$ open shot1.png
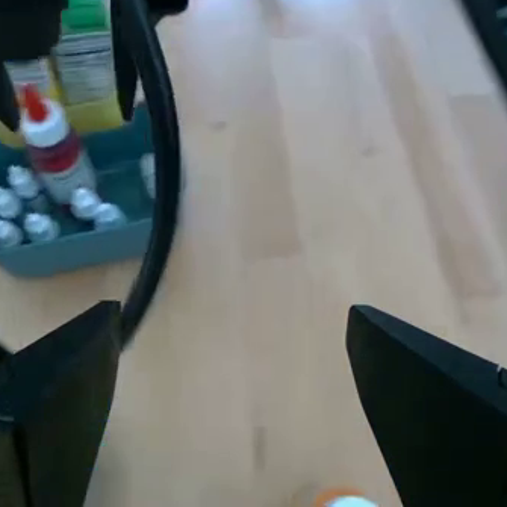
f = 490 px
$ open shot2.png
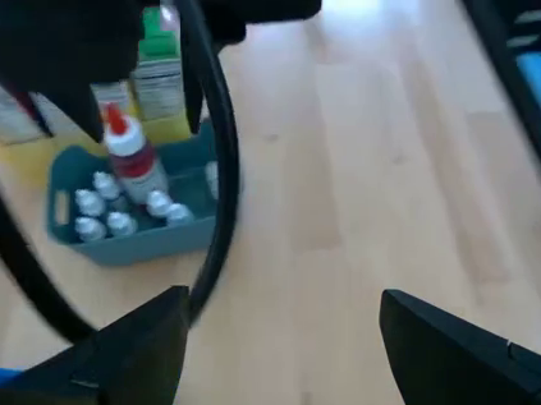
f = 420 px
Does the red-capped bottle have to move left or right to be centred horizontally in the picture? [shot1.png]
Right.
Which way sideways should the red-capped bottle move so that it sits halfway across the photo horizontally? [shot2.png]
Right.
